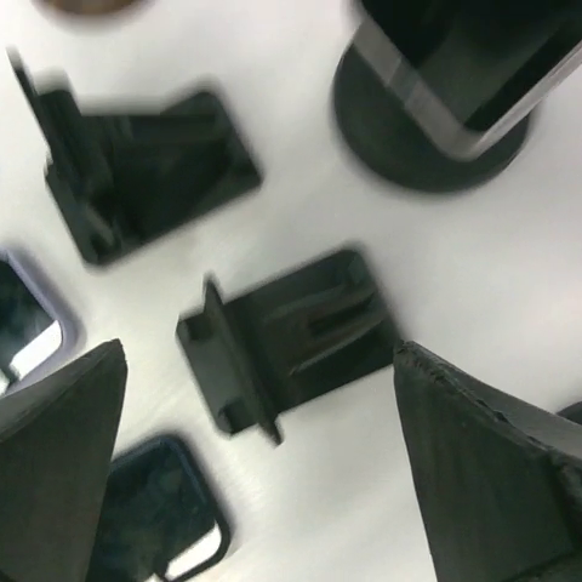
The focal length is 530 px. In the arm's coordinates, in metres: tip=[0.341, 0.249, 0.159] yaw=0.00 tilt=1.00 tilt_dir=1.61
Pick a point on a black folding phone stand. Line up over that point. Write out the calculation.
Black folding phone stand: at (279, 344)
Where the gripper would land: (267, 352)
Offset right in the image ≈ 0.005 m
Offset up in the image ≈ 0.003 m
Image right, in the arm's axes = (cos(yaw), sin(yaw)) = (cos(0.00), sin(0.00)) = (1.000, 0.000)
Image up, in the arm's axes = (-sin(yaw), cos(yaw)) = (0.000, 1.000)
Move = offset right × image right + offset up × image up = 0.005 × (1.000, 0.000) + 0.003 × (0.000, 1.000) = (0.005, 0.003) m
New position = tip + move = (0.341, 0.249) + (0.005, 0.003) = (0.346, 0.252) m
Length of the move = √(0.005² + 0.003²) = 0.006 m
Already lined up (within 0.02 m)? 0.006 < 0.02, so yes
